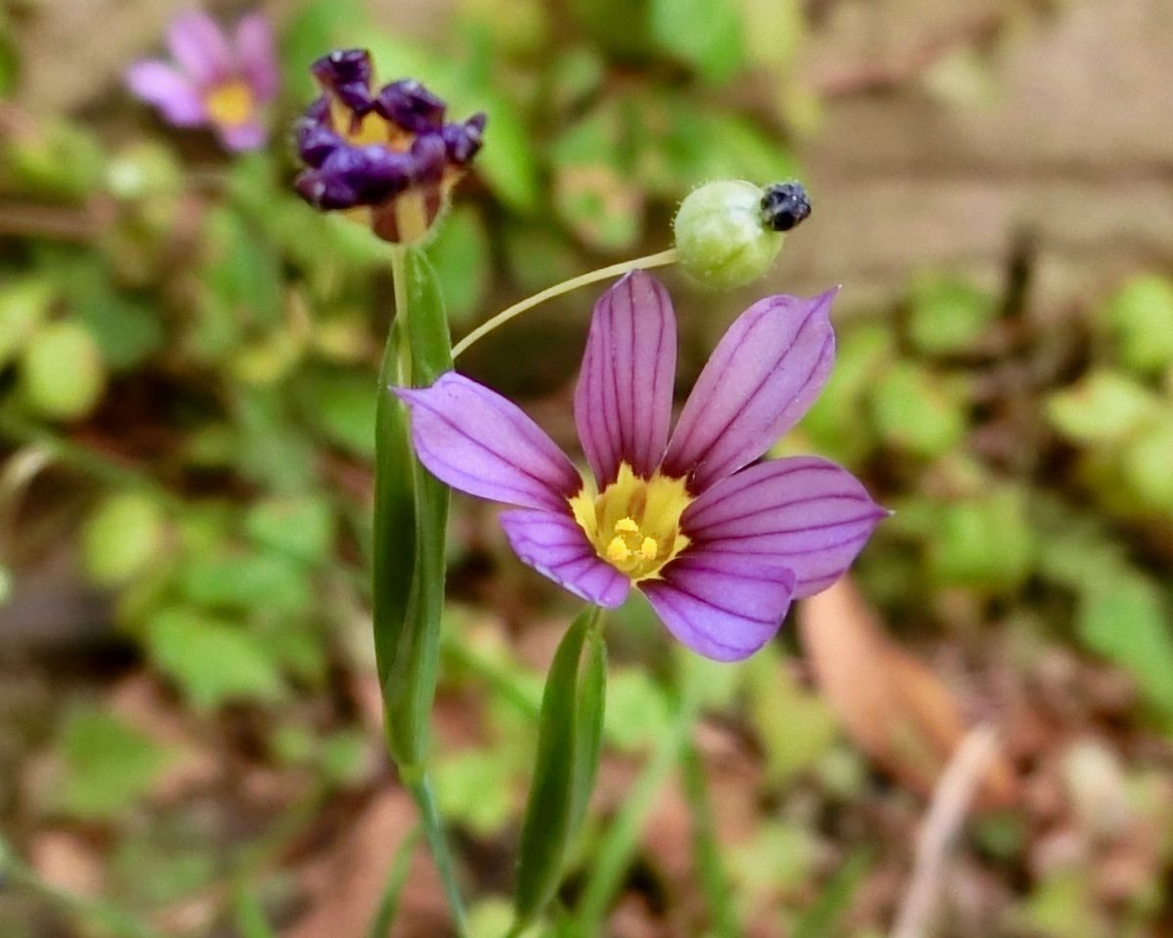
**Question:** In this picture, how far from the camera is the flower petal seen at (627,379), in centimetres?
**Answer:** 5.8

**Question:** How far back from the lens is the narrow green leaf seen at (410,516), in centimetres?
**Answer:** 5.6

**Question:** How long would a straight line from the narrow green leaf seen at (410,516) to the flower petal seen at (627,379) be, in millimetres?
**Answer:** 8

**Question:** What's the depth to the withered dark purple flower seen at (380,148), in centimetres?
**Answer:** 5.3

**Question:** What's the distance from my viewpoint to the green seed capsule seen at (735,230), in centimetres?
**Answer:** 5.4

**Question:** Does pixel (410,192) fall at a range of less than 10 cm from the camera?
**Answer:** Yes

